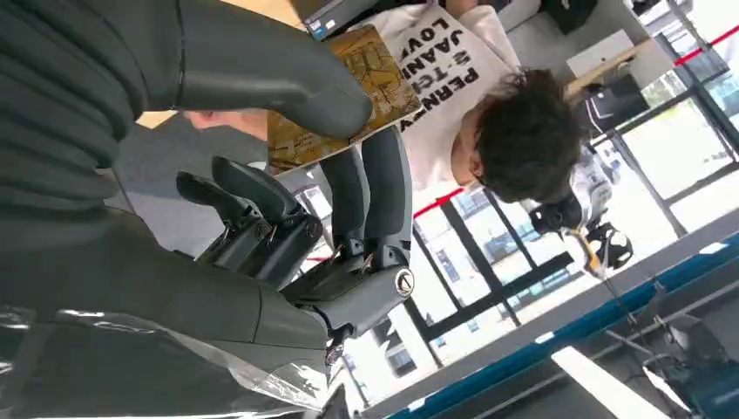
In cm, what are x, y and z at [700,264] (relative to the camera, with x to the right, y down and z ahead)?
(237.0, 37.2, 267.8)

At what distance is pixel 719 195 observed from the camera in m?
2.65

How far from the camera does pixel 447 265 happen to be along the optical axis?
3601 millimetres

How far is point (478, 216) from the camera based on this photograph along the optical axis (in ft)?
11.64

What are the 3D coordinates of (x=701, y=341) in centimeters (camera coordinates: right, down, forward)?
(122.7, 48.0, 138.4)

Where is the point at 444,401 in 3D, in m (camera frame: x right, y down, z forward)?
(0.621, 1.590, 3.146)

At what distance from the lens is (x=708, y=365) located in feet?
4.42

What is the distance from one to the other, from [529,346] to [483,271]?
745 millimetres

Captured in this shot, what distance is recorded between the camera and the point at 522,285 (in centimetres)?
340.6

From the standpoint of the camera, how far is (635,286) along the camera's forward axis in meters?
2.80

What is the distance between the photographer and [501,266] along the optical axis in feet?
11.42

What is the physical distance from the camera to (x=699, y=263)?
2.68 metres

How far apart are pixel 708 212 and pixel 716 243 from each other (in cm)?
21.9

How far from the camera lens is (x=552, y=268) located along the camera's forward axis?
3.35m
